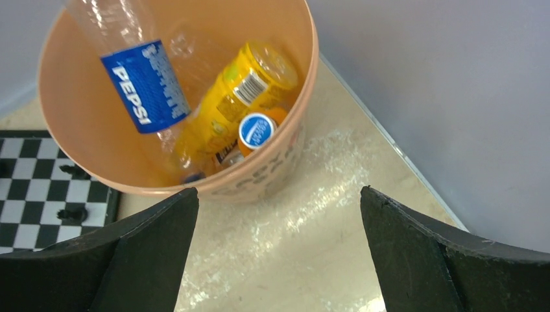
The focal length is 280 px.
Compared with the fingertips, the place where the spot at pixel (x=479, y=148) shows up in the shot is higher.
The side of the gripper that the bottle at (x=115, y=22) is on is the left.
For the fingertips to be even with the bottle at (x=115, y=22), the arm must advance 19.1cm.
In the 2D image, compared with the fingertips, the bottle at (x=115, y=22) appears higher.
